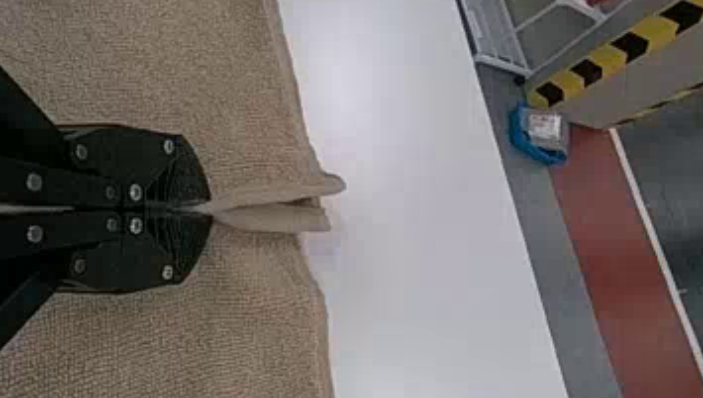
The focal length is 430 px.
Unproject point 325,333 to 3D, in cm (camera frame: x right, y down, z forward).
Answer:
(-1.4, 7.3, 23.1)

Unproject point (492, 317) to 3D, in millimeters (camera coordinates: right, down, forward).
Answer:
(103, 87, 311)

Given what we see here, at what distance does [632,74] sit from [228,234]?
2262mm

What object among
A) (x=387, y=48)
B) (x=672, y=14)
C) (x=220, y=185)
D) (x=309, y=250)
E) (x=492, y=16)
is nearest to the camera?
(x=220, y=185)

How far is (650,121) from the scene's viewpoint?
313.9 cm

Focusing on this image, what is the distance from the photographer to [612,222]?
87.94 inches

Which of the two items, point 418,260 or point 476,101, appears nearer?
point 418,260

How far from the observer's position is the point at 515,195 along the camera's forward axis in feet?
5.994

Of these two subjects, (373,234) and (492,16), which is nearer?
(373,234)

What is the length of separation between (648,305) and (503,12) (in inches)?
65.47

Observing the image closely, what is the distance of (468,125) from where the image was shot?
38.1 centimetres

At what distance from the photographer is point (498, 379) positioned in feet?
0.965

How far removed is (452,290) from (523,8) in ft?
7.490

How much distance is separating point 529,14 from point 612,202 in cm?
109.9

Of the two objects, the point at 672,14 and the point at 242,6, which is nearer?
the point at 242,6

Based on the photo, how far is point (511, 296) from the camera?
33.1cm

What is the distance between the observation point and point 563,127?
6.397ft

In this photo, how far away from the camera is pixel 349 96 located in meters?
0.316

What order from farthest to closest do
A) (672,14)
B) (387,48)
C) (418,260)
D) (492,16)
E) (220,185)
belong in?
(492,16) > (672,14) > (387,48) > (418,260) > (220,185)

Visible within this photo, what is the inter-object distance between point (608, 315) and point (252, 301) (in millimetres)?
2131

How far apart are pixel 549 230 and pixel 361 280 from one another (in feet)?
5.983

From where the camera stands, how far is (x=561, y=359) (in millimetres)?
1601

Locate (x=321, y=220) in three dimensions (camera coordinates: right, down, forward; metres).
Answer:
(-0.016, 0.012, 0.240)
